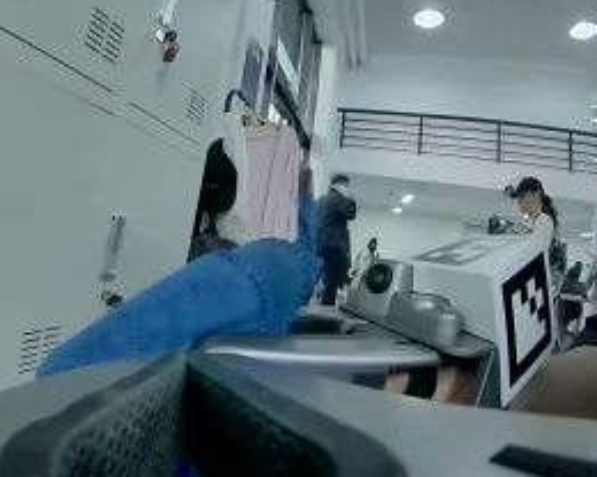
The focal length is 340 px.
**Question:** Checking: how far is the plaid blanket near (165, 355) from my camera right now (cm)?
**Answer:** can't see any plaid blanket

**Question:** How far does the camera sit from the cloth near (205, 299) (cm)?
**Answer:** 12.6

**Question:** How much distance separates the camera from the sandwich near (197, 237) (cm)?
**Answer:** not visible

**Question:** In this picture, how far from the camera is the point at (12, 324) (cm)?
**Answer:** 32.4

